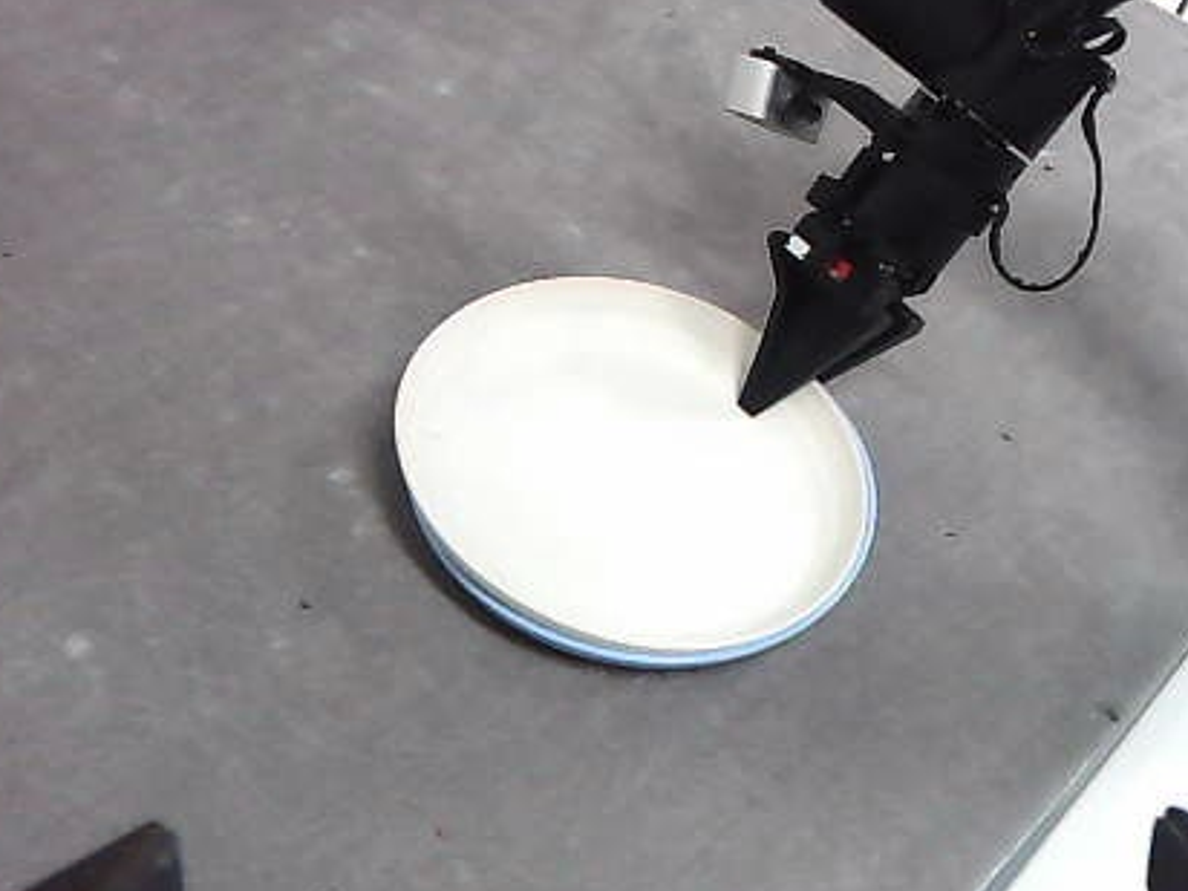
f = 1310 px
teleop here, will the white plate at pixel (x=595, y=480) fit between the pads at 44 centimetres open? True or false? True.
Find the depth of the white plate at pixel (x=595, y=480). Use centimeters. Around 56.4 centimetres.
